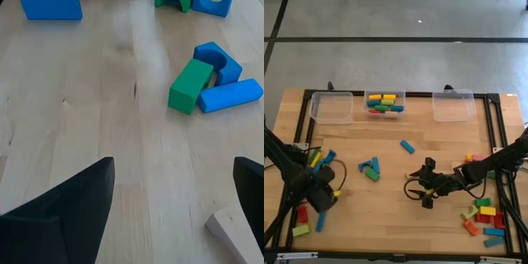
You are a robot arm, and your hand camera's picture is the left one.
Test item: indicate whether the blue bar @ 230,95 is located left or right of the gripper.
Right
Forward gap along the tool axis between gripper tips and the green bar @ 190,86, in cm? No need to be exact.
17 cm
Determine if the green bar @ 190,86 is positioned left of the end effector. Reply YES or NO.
NO
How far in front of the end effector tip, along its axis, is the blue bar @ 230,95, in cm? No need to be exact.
18 cm
